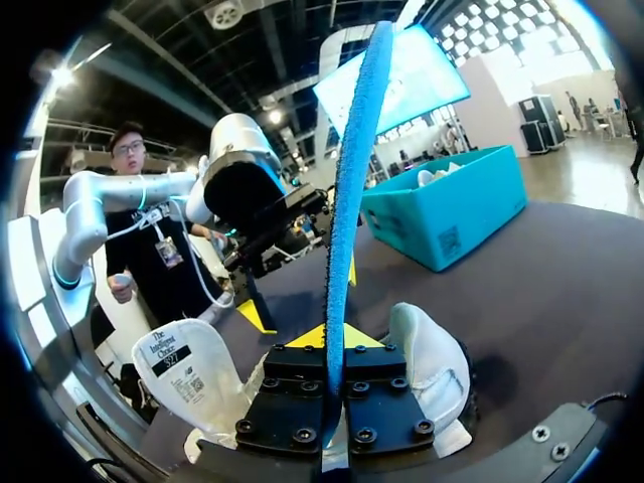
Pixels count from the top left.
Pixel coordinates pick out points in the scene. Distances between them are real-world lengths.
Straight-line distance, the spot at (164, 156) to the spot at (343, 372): 6761 millimetres.
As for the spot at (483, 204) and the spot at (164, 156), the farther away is the spot at (164, 156).
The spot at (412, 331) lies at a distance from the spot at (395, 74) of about 1574 millimetres.
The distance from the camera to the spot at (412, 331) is 96 millimetres.
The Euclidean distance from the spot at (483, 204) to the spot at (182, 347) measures 439 millimetres.
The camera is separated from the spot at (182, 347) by 106 millimetres.
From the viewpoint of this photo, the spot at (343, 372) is 72 millimetres away.
